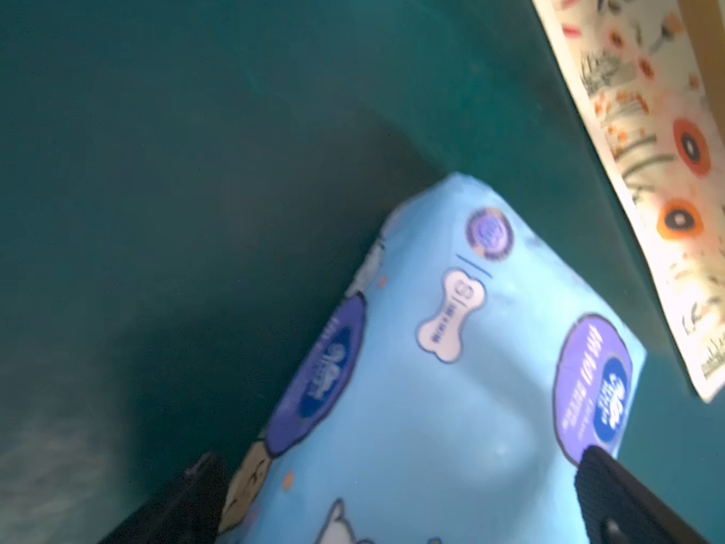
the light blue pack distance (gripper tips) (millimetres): 26
